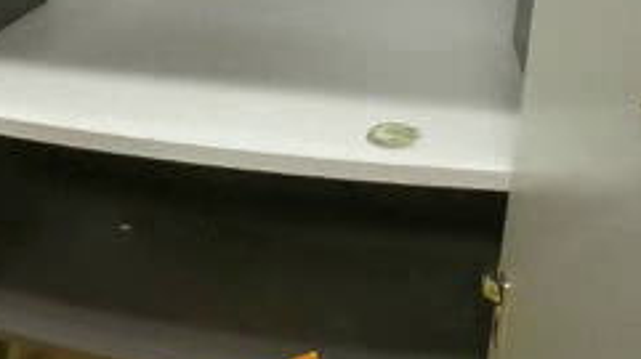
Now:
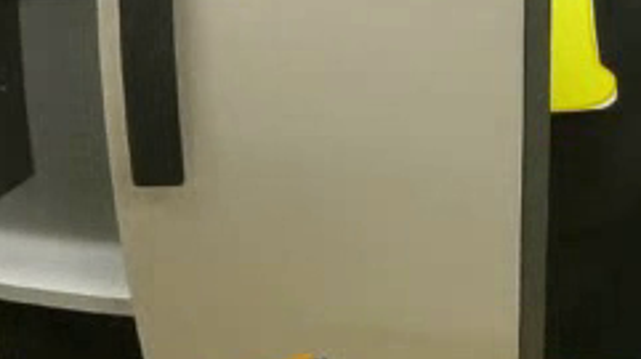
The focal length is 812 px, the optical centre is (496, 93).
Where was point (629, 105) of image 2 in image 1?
out of view
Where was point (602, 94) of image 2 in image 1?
out of view
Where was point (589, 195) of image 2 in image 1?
hidden
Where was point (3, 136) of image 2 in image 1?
out of view
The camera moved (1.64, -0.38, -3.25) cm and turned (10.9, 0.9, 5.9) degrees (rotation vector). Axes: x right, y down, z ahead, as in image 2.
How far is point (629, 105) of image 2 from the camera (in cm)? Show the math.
Match in image 1: out of view, so can't triangulate
Depth by eye ≈ 107.4 cm
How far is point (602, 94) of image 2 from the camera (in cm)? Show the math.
Match in image 1: out of view, so can't triangulate
Depth by eye ≈ 106.3 cm
